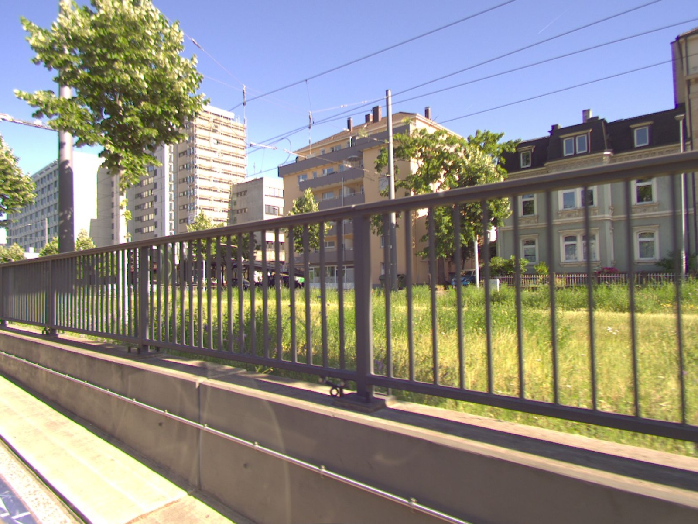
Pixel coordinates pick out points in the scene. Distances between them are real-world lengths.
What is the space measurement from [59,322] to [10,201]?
9.81m

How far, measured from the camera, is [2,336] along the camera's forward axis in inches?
232

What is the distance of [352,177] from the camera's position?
150 feet

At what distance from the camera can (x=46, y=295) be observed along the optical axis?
536cm

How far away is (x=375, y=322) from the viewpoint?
23.6 ft

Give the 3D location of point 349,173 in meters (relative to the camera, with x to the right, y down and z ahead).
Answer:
(0.02, -9.05, 45.77)

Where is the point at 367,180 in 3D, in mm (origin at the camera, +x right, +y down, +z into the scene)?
(1910, -8021, 44394)

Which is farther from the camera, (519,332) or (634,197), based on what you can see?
(634,197)

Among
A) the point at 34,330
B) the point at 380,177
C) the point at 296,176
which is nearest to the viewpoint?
the point at 34,330

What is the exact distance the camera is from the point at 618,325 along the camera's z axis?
8.29 meters

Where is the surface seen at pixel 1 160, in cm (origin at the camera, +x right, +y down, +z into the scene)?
(-1112, -315, 1348)

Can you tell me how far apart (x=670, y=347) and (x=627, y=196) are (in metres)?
31.0

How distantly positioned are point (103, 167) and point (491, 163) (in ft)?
45.9

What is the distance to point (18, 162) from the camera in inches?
580

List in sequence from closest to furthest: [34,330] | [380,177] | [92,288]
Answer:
[92,288] < [34,330] < [380,177]

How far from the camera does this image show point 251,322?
10.8 m

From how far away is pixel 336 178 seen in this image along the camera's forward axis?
46970 mm

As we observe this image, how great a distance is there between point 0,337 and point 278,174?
165 feet

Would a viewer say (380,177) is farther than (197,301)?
Yes

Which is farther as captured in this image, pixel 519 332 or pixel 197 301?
pixel 197 301

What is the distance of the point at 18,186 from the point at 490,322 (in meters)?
15.4

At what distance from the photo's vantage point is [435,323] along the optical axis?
747 centimetres

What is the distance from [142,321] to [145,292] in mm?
3853
